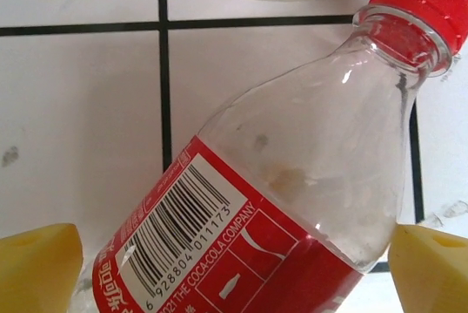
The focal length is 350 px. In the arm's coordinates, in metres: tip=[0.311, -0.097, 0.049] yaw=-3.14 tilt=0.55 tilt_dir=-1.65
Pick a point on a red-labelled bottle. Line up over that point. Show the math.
Red-labelled bottle: pixel (207, 242)
Going straight down, the gripper lands at: (234, 241)
Offset right in the picture ≈ -0.007 m
Offset up in the picture ≈ 0.005 m
Picture right, in the arm's axes = (cos(yaw), sin(yaw)) = (cos(-3.14), sin(-3.14)) = (-1.000, -0.002)
Picture up, in the arm's axes = (-sin(yaw), cos(yaw)) = (0.002, -1.000)
Move = offset right * picture right + offset up * picture up = -0.007 * (-1.000, -0.002) + 0.005 * (0.002, -1.000) = (0.007, -0.005) m
New position = tip + move = (0.311, -0.097) + (0.007, -0.005) = (0.318, -0.102) m
Distance to move = sqrt(0.007^2 + (-0.005)^2) = 0.009 m
Lined up before moving (within 0.02 m)? 0.009 < 0.02, so yes
